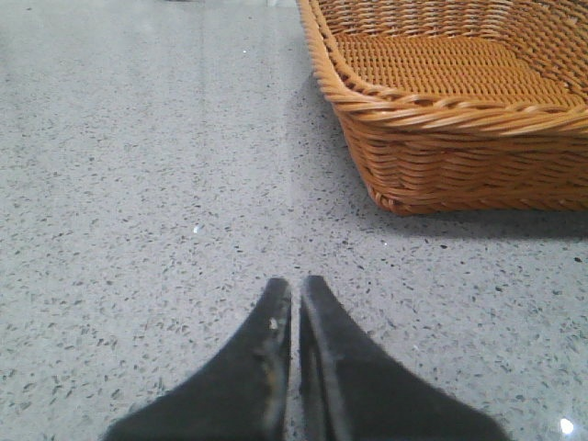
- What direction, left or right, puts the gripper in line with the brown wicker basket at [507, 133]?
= right
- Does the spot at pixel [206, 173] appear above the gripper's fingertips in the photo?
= yes
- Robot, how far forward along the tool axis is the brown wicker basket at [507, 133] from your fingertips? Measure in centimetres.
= 6.3
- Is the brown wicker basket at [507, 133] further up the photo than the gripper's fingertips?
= yes
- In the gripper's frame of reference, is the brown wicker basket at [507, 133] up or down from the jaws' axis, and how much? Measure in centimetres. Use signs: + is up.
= 3.7
